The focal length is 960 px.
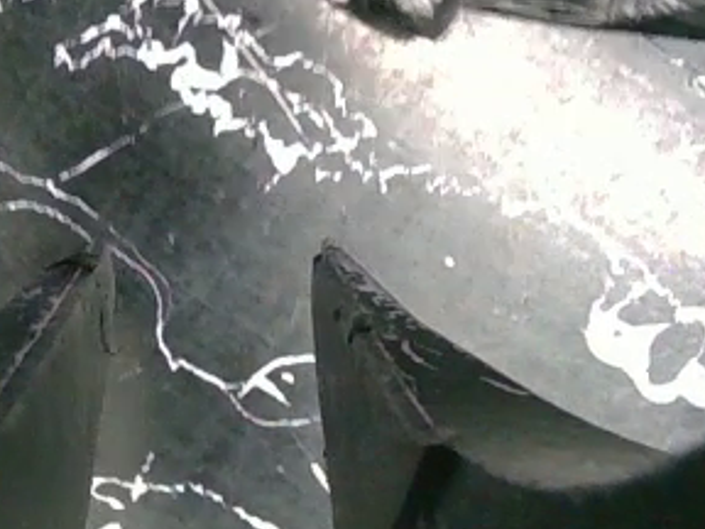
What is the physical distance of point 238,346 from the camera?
0.22 m

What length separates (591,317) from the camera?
8.90 inches

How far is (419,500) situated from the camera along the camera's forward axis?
0.265 feet

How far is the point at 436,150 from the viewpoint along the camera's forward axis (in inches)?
8.36

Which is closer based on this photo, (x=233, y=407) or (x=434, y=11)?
(x=434, y=11)

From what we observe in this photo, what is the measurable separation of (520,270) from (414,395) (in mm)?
134

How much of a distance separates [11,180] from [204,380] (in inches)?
2.45

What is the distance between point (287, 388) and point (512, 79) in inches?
3.33

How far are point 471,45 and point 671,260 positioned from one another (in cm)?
6.7

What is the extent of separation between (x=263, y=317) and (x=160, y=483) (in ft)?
0.15

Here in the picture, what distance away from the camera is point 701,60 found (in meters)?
0.22

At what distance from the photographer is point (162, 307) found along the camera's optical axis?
21.2cm

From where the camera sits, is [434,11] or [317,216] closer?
[434,11]

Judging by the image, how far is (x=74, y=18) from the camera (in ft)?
0.64

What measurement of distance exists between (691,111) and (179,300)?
0.394ft

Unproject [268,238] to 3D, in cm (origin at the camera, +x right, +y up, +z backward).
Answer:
(-1.9, 0.6, -21.2)

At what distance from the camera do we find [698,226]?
0.23 meters

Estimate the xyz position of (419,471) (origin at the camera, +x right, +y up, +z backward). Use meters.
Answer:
(0.005, -0.016, -0.079)

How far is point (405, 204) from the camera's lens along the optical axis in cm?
21.4

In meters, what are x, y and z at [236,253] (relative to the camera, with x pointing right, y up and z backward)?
(-0.026, 0.003, -0.211)
